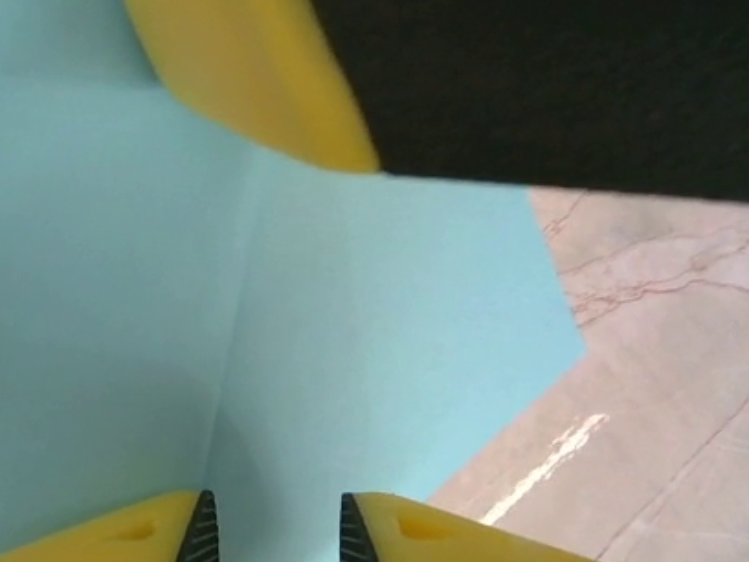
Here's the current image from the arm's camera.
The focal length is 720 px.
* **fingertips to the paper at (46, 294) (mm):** 42
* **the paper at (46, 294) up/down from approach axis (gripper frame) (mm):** 32 up
